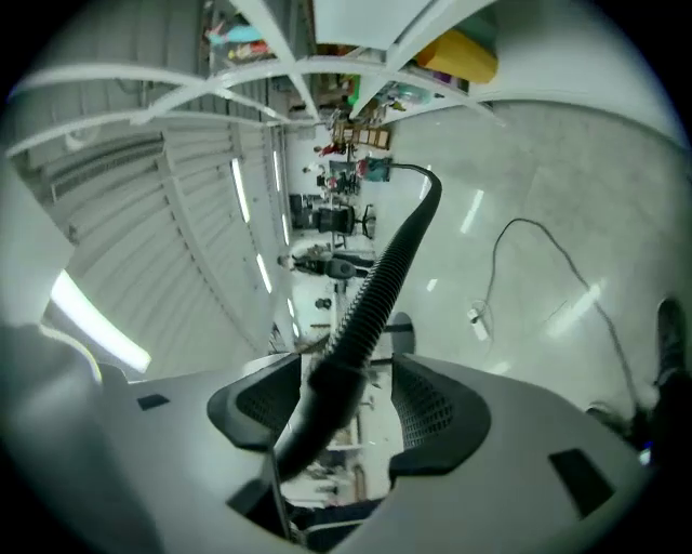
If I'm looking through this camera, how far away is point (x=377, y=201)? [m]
2.657 metres

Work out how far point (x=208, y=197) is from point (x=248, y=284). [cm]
238.1 centimetres

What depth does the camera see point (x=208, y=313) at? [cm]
239.9 centimetres

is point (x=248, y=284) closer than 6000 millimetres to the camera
yes

